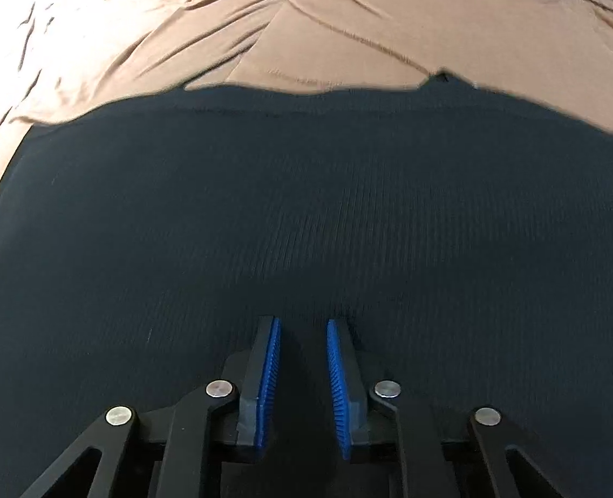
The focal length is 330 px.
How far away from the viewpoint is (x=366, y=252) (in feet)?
0.43

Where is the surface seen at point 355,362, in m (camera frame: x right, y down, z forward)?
(0.014, 0.033, 0.094)

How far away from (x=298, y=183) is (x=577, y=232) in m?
0.13

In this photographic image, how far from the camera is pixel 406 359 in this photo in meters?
0.11

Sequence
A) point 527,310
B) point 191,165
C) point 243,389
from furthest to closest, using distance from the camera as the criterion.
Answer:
1. point 191,165
2. point 527,310
3. point 243,389

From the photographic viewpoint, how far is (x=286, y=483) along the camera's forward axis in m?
0.10

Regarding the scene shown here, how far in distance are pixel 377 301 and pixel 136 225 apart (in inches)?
4.97

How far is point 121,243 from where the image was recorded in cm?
16.0

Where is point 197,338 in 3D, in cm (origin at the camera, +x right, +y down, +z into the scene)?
(-4.3, 3.6, 12.8)

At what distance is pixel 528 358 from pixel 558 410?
0.03 metres

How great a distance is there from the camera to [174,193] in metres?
0.17

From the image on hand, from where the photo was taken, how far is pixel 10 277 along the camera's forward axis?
16.2 centimetres

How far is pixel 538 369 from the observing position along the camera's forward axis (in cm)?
10.1

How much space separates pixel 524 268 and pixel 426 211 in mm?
48

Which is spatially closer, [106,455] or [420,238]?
[106,455]

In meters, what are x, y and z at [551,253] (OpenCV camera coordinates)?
(0.104, 0.002, 0.118)

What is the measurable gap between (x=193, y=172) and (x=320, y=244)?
0.274 ft

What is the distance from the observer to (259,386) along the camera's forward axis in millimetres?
82

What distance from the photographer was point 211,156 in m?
0.17

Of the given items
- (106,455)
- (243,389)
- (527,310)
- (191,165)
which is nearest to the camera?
(106,455)

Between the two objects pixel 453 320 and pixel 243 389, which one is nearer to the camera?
pixel 243 389

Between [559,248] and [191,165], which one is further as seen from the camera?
[191,165]
